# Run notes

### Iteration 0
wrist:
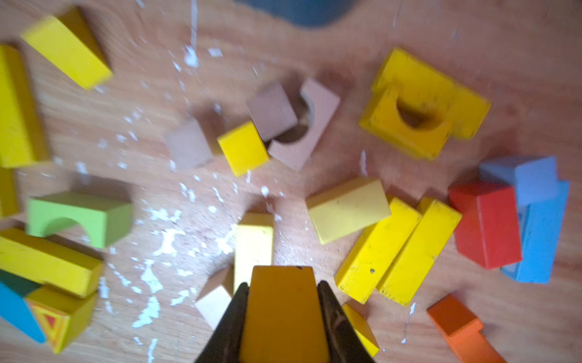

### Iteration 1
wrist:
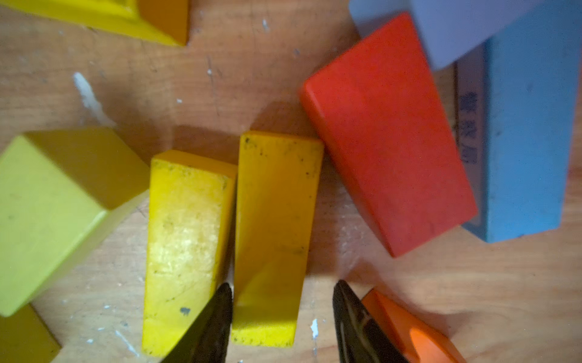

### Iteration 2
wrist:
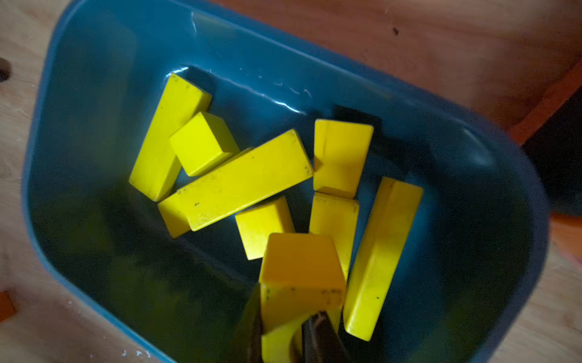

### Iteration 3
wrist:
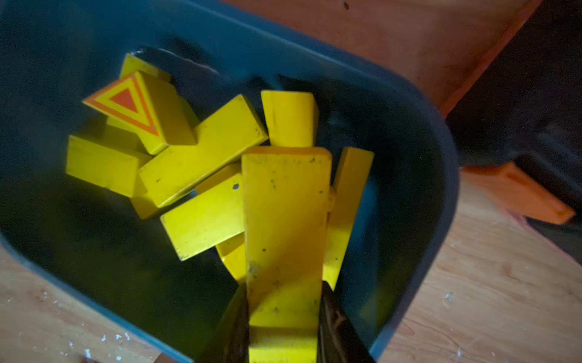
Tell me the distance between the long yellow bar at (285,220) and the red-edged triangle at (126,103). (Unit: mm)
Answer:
106
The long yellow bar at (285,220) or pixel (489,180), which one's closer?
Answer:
long yellow bar at (285,220)
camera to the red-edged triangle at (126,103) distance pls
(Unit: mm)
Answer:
109
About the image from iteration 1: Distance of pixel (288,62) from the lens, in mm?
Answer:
77
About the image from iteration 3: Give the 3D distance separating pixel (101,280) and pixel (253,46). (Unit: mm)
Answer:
159
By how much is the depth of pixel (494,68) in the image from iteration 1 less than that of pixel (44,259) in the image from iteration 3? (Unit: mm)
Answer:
60
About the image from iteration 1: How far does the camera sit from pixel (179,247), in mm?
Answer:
82
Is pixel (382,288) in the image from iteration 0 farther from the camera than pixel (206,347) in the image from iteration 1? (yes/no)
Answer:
yes
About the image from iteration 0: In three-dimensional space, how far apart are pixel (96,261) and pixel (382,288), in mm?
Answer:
270
